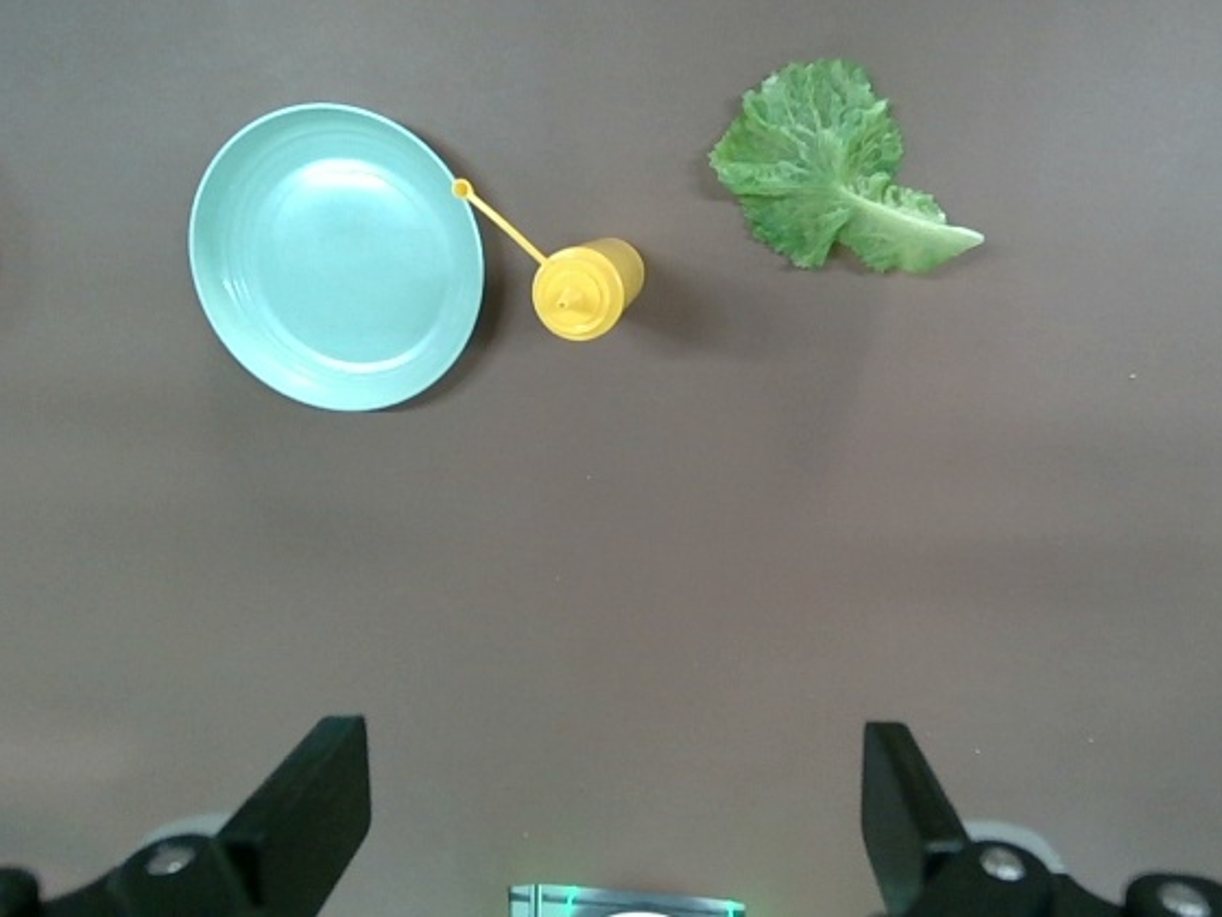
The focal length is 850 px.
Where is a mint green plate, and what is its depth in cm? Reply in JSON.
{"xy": [337, 267], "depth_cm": 57.4}
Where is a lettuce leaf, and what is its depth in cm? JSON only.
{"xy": [808, 156], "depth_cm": 52.8}
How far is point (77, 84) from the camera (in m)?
0.558
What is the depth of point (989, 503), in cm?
59.5
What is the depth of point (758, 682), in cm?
63.9
